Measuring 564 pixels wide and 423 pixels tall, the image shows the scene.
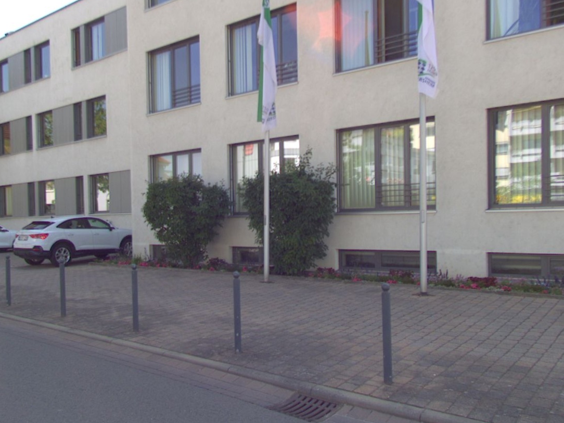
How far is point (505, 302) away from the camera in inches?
331

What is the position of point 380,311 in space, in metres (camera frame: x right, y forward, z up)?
(1.46, 7.98, -1.47)

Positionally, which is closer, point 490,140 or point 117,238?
point 490,140

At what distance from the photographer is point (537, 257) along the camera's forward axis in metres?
10.7

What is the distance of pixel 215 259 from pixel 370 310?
23.9 feet

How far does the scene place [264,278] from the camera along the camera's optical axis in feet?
38.8

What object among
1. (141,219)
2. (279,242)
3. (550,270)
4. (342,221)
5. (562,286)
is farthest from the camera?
(141,219)

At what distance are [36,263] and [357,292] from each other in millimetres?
11636

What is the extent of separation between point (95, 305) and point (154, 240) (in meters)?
7.24

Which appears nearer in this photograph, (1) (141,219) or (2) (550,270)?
(2) (550,270)

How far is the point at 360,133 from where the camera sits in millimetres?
12774

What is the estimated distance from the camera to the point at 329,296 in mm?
9361

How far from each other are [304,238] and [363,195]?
229cm

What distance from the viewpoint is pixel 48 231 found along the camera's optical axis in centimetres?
1544

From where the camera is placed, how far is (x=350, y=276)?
1127 centimetres

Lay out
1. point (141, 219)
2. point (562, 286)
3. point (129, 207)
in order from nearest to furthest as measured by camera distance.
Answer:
point (562, 286) < point (141, 219) < point (129, 207)

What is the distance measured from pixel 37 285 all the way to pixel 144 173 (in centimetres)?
566

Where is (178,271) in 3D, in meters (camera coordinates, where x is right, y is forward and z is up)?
(-2.72, 13.43, -1.55)

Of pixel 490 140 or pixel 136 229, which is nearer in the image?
pixel 490 140

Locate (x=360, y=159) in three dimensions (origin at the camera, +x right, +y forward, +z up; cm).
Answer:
(186, 1272, 119)

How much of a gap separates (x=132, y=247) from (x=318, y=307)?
32.8 ft

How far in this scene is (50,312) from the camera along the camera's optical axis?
8262 mm

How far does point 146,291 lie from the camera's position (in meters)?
10.5
